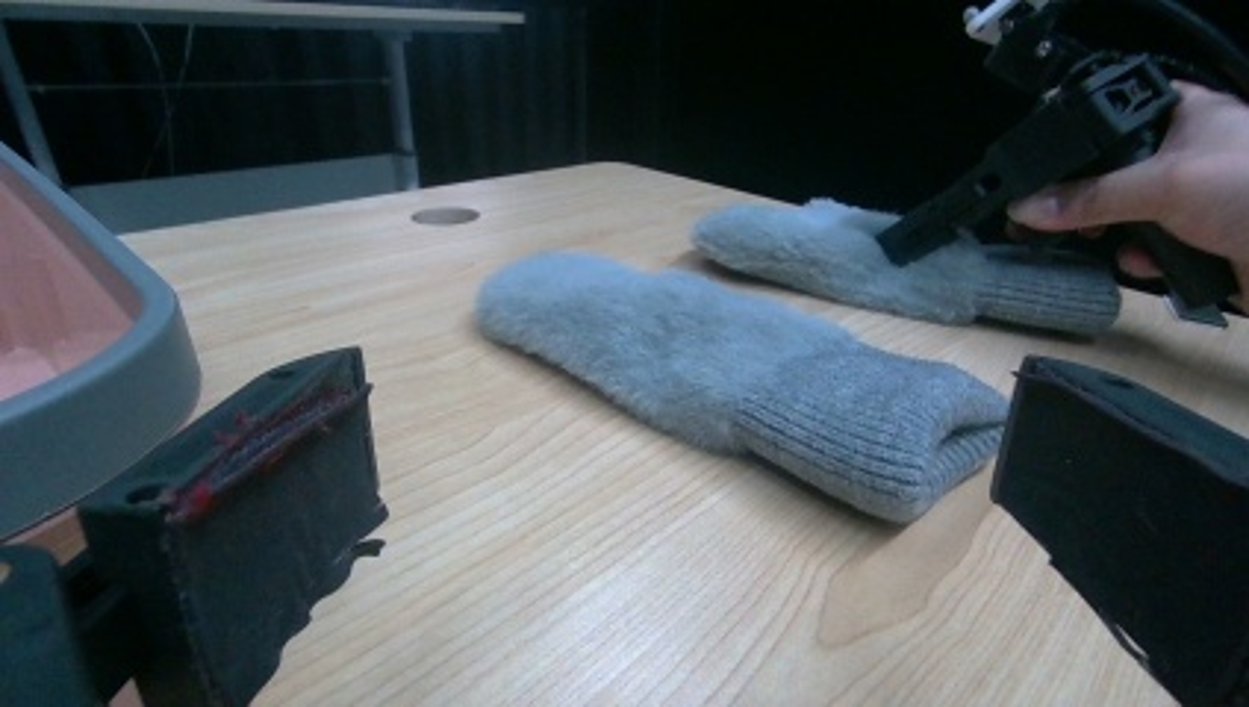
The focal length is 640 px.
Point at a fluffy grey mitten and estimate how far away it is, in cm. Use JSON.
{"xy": [732, 369], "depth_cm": 23.0}
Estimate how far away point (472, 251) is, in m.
0.408
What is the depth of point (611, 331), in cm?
25.8
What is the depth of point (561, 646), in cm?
15.4
